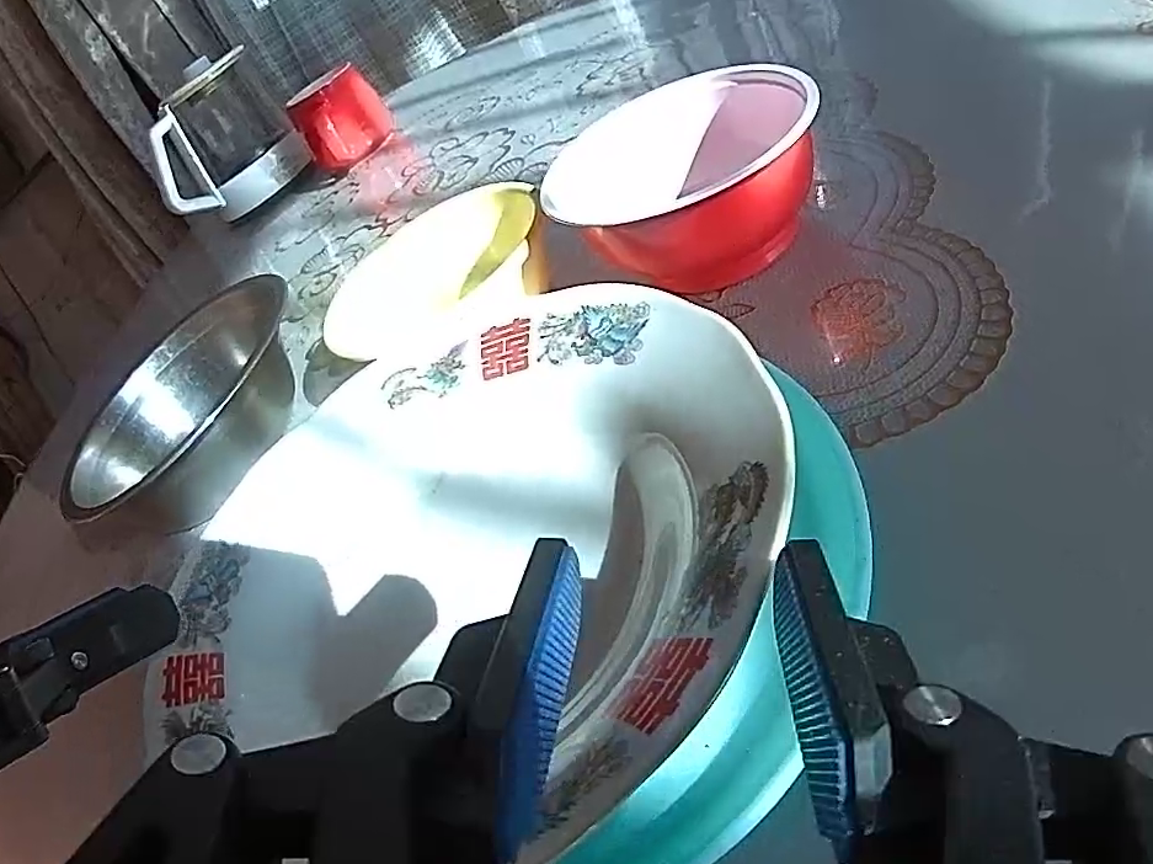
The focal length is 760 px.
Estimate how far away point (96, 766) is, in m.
0.22
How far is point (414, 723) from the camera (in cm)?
7.4
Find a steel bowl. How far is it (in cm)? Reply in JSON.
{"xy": [182, 473], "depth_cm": 28.3}
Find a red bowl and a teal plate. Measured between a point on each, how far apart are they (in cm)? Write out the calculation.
Red bowl: pixel (661, 161), depth: about 33.6 cm
Teal plate: pixel (729, 772), depth: about 14.9 cm
Offset across the image: about 18.1 cm
Depth offset = 33.6 - 14.9 = 18.7 cm
Straight-line distance = sqrt(offset across the image^2 + depth offset^2) = sqrt(18.1^2 + 18.7^2) = 26.0 cm
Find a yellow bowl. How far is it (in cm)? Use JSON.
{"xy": [469, 250], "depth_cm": 37.0}
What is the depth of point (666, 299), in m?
0.21
